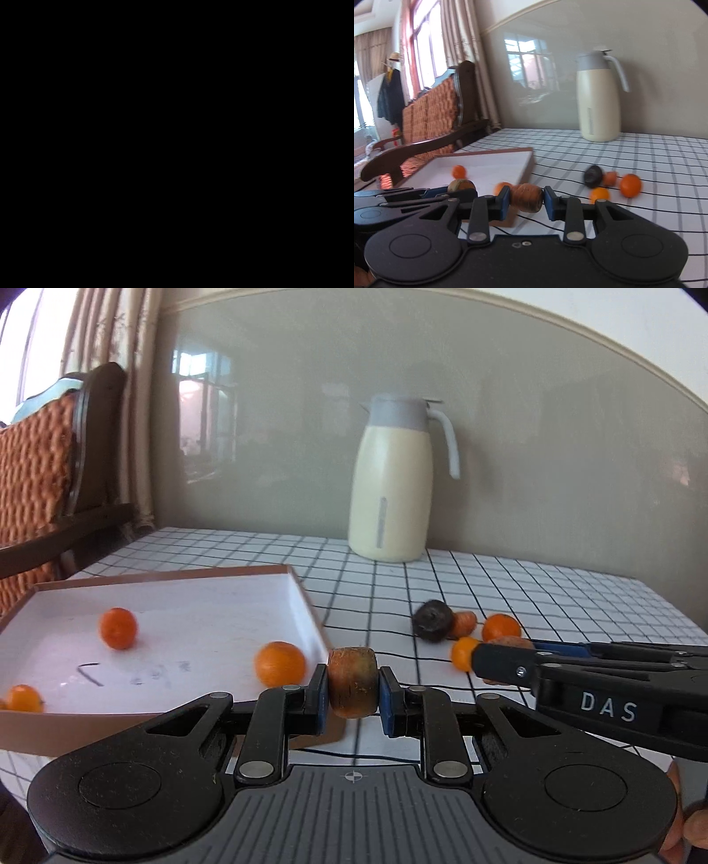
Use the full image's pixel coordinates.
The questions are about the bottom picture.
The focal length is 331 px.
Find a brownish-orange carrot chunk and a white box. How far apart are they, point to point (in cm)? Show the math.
Brownish-orange carrot chunk: at (353, 682), depth ≈ 13.3 cm
White box: at (306, 603), depth ≈ 29.6 cm
Gap in the image plane ≈ 5.2 cm
Depth gap = 29.6 - 13.3 = 16.3 cm
Straight-line distance = √(gap in the image plane² + depth gap²) = √(5.2² + 16.3²) = 17.1 cm
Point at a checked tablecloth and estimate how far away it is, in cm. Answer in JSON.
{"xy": [552, 598], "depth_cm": 45.7}
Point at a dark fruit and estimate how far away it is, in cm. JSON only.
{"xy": [433, 625], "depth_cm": 31.9}
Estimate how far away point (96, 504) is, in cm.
52.8
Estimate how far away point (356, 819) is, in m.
0.048
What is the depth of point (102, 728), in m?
0.143
